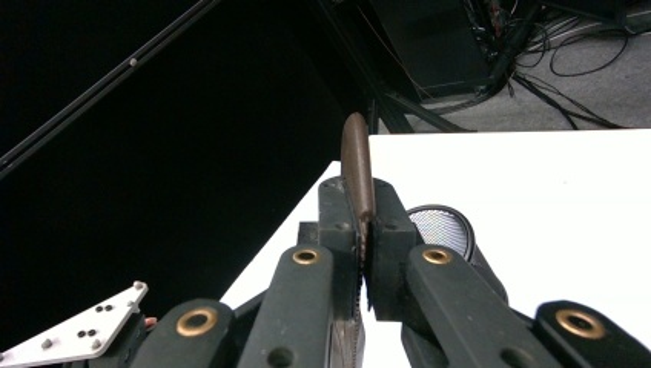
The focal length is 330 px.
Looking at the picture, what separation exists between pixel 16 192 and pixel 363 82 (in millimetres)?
1255

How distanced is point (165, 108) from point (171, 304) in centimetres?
69.0

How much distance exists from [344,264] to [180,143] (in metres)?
1.19

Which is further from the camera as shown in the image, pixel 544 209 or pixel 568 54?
pixel 568 54

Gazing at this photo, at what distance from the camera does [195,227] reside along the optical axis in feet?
3.98

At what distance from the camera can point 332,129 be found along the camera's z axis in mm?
1580

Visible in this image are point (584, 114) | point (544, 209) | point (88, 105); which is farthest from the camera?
point (584, 114)

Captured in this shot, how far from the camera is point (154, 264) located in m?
1.14

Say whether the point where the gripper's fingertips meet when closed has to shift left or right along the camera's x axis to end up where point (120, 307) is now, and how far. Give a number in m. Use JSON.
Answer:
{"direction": "left", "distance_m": 0.169}

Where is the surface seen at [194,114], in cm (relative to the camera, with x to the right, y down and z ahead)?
(-45.2, -24.4, 115.8)

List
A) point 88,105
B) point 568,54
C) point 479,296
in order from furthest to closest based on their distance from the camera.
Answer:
point 568,54, point 88,105, point 479,296

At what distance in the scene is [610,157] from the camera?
0.35 metres

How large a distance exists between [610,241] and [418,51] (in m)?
1.41

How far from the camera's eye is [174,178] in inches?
45.15

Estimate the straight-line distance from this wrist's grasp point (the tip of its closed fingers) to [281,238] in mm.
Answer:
476

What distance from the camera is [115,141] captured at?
1.03 m

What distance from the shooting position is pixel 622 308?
0.801 feet

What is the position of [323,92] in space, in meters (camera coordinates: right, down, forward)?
(-0.004, -0.417, 1.516)

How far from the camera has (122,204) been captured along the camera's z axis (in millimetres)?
1062

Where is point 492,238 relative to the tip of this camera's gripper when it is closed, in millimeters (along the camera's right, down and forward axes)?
(166, 48, 233)

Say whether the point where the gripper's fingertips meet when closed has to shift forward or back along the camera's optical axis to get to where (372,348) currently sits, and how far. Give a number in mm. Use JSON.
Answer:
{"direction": "forward", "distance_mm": 227}

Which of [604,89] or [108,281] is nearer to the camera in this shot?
[108,281]

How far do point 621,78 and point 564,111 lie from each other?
0.21m

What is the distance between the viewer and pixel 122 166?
1048 mm

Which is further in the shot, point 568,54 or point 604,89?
point 568,54

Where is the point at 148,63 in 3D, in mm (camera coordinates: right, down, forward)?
(-555, -382, 1046)

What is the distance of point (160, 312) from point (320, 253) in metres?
1.31
